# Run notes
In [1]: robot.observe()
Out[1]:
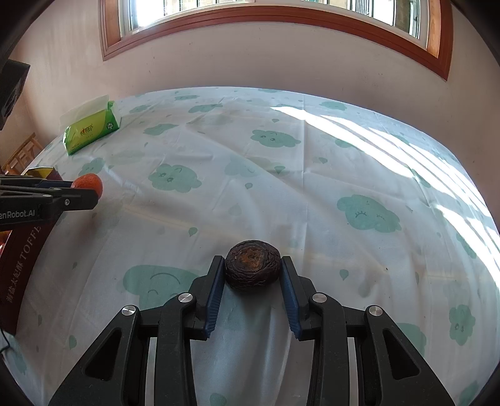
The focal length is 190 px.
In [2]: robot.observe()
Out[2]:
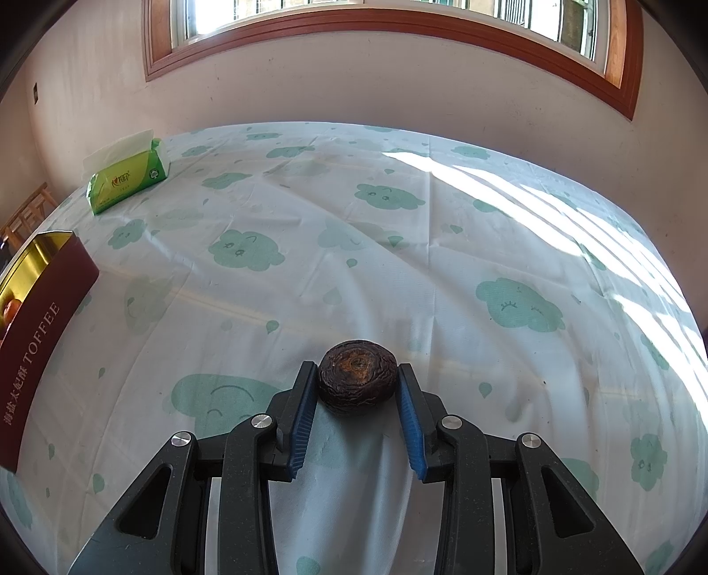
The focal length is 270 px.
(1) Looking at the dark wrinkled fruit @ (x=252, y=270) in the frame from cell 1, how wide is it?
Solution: Something like 33 mm.
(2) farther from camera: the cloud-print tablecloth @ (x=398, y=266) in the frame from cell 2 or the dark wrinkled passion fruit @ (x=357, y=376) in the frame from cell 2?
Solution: I'd go with the cloud-print tablecloth.
